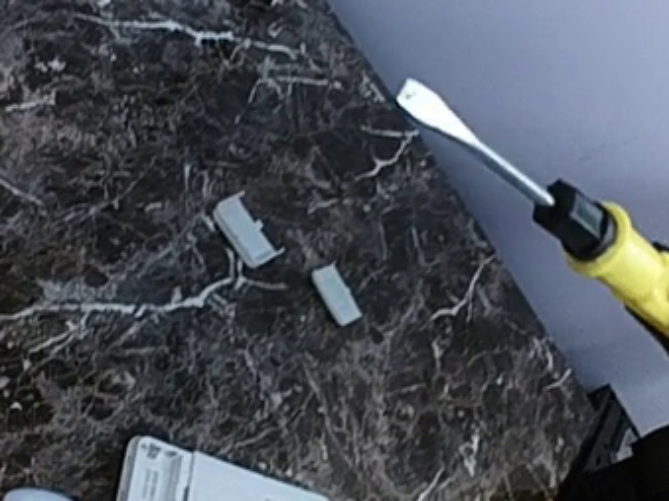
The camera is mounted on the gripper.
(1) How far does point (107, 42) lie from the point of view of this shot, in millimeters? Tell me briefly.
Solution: Maybe 508 mm.
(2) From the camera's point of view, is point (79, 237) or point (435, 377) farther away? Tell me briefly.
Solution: point (435, 377)
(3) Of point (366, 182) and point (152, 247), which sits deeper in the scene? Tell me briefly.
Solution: Point (366, 182) is deeper.
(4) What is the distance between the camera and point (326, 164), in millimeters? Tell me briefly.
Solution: Point (326, 164) sits about 636 mm away.
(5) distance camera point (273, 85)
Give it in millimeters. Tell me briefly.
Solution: Roughly 641 mm from the viewpoint.
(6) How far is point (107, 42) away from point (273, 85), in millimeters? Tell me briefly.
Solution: About 182 mm apart.
